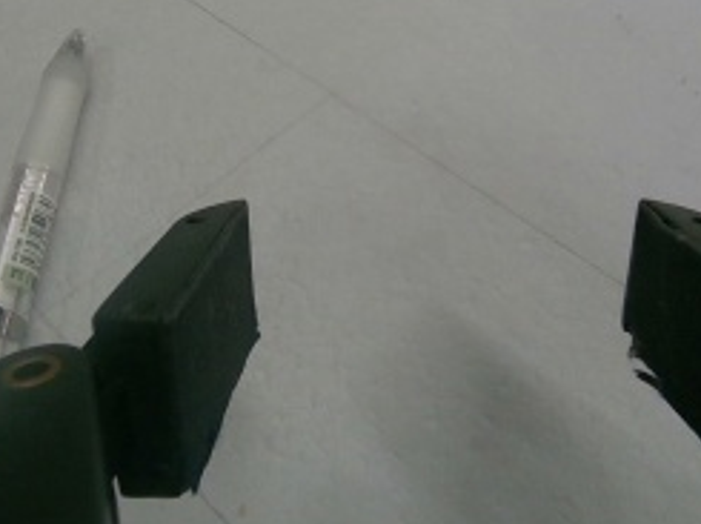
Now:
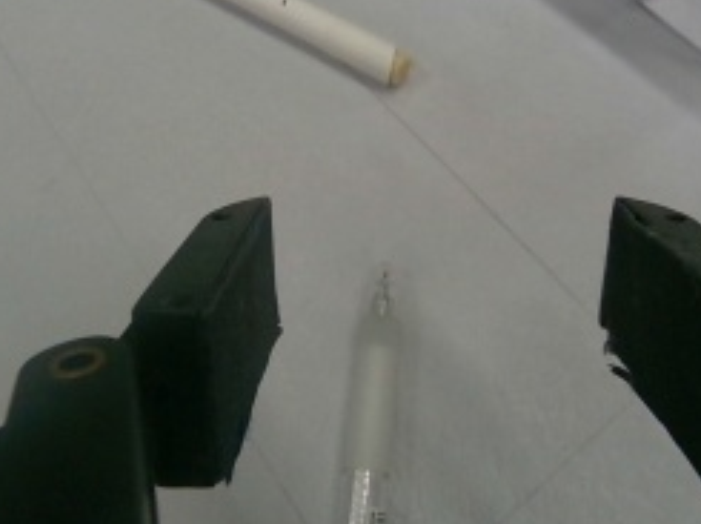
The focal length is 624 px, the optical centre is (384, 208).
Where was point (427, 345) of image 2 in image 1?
[121, 96]
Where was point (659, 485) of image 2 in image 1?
[334, 166]
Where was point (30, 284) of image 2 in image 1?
out of view
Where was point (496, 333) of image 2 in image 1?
[189, 81]
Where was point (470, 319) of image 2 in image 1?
[165, 73]
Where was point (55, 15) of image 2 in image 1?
out of view
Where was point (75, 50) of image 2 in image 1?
out of view
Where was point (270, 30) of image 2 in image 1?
out of view
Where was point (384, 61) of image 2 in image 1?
out of view
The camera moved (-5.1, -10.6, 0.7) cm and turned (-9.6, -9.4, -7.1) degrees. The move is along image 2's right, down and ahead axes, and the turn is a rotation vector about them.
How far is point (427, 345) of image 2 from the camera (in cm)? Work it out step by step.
Match in image 1: (121, 96)
Lens distortion: small
With the camera's turn undone = (121, 96) rotated by (9.6, 9.4, 7.1) degrees = (247, -33)
Shift in y = -33 - 345 = -378 px
Pixels from centre = -33 - 208 = -241 px
Depth = (focal length * move down - pixels from centre * move ahead) / shift = (624 * (-10.6) - (-241) * 0.7) / (-378) = (-6614.4 - (-168.7)) / (-378) = -6445.7 / (-378) = 17.1 cm
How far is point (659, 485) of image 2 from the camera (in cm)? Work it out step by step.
Match in image 1: (334, 166)
Lens distortion: small
With the camera's turn undone = (334, 166) rotated by (9.6, 9.4, 7.1) degrees = (449, 59)
Shift in y = 59 - 485 = -426 px
Pixels from centre = 59 - 208 = -149 px
Depth = (focal length * move down - pixels from centre * move ahead) / shift = (624 * (-10.6) - (-149) * 0.7) / (-426) = (-6614.4 - (-104.3)) / (-426) = -6510.1 / (-426) = 15.3 cm
